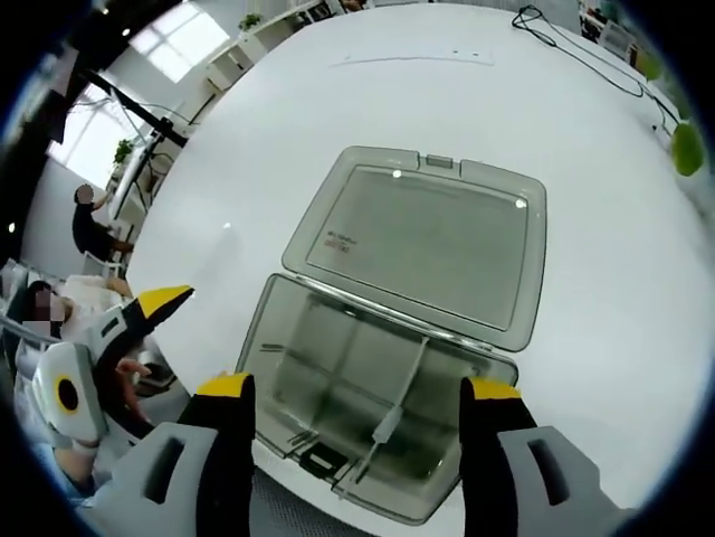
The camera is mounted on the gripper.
Along the camera's viewing axis, the spot at pixel (174, 233) is 326 mm out.
Seen from the camera, the spot at pixel (330, 134) lies at a depth of 243 mm.
The spot at pixel (342, 319) sits 176 mm from the camera.
From the spot at pixel (174, 233) to the spot at pixel (258, 239) it is 245 mm.
In the real scene, the spot at pixel (263, 125) and the spot at pixel (532, 205) are separated by 388 mm, point to point.
Measured from the camera, the farther of the spot at pixel (263, 125) and the spot at pixel (242, 276) is the spot at pixel (263, 125).
The distance from the camera to the spot at pixel (532, 205) comes out to 123 mm.
The real-world distance between the spot at pixel (242, 276) and the spot at pixel (342, 319) is approximately 124 mm.
